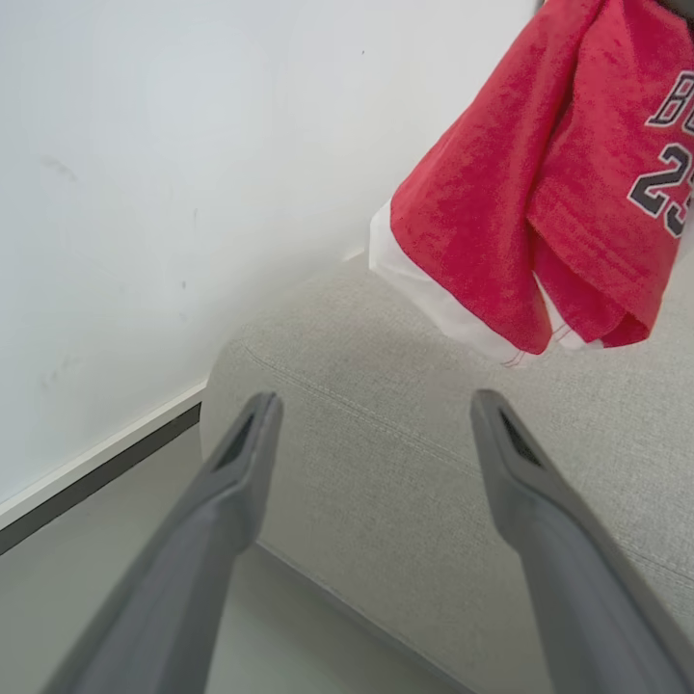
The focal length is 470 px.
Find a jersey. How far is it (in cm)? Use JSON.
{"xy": [557, 183], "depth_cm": 22.3}
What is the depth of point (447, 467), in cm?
37.6
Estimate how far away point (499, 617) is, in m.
0.364
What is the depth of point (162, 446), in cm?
75.7
